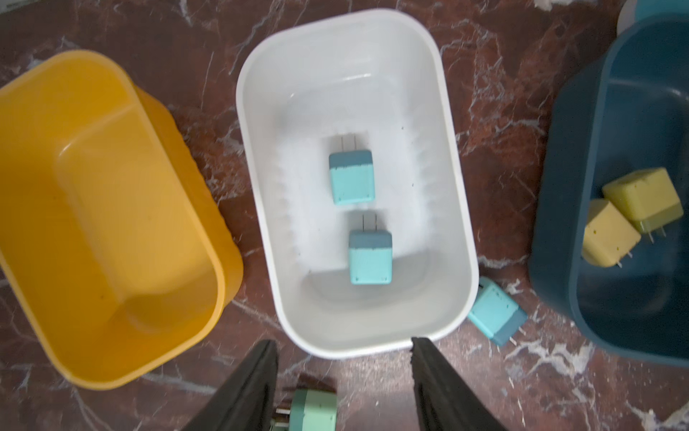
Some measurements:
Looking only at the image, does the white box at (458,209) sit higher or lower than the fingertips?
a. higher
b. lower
a

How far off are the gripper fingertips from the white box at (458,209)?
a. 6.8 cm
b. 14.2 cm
b

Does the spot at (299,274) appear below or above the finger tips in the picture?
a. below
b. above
b

